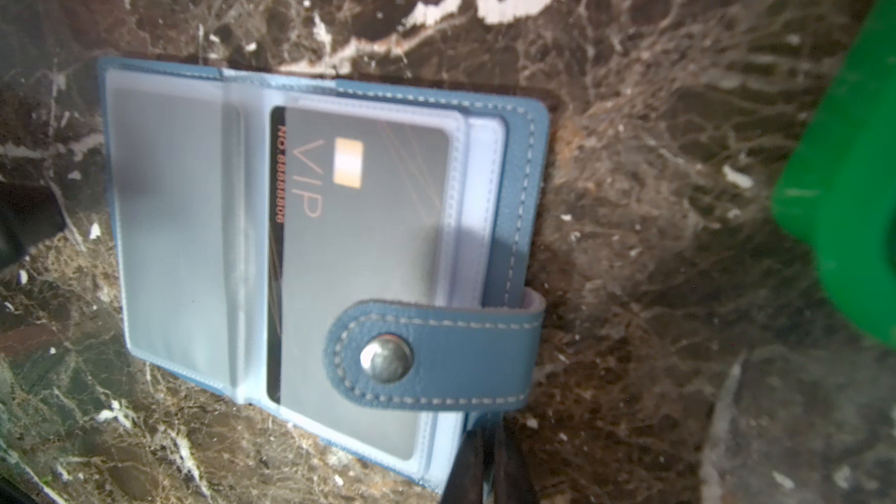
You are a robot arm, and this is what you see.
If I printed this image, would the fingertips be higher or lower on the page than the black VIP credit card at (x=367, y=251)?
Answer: Lower
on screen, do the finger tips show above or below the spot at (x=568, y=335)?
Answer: Below
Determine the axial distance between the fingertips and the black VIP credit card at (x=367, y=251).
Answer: About 0.019 metres
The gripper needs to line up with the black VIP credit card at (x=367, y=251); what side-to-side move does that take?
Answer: Left by 0.030 metres
